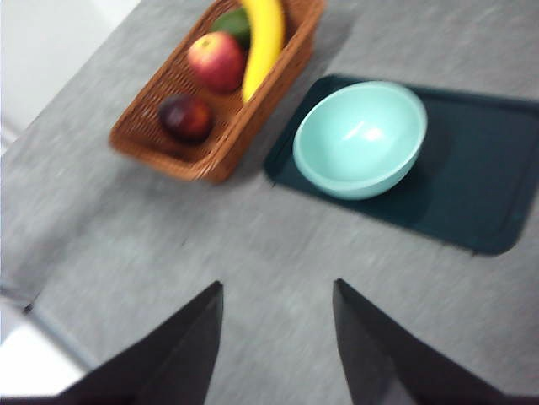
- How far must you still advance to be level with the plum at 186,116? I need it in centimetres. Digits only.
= 37.1
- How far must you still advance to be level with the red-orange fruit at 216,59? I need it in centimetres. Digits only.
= 41.5
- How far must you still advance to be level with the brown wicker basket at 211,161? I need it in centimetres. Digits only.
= 29.1
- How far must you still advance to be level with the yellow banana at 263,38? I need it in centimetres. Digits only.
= 41.4
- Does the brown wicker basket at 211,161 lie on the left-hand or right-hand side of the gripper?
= left
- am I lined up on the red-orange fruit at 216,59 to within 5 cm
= no
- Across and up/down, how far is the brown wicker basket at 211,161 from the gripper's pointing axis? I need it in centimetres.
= 7.0 to the left, then 3.5 down
